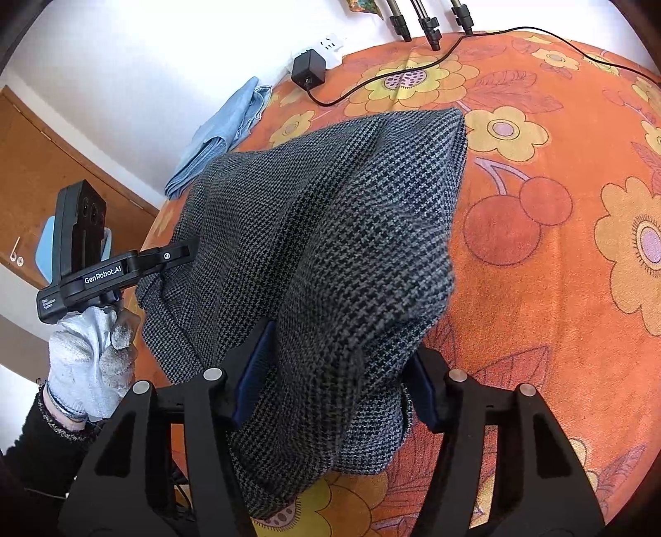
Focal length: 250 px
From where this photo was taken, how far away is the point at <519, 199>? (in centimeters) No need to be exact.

12

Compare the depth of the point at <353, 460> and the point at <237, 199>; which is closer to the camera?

point at <353, 460>

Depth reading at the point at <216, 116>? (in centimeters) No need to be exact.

47

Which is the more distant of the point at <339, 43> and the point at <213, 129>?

point at <213, 129>

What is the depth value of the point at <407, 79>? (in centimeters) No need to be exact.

22

